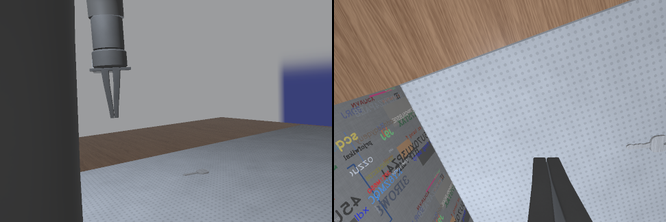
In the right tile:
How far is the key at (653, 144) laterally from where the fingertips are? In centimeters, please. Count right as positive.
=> +17.0
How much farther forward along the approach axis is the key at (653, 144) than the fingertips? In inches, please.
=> 5.0
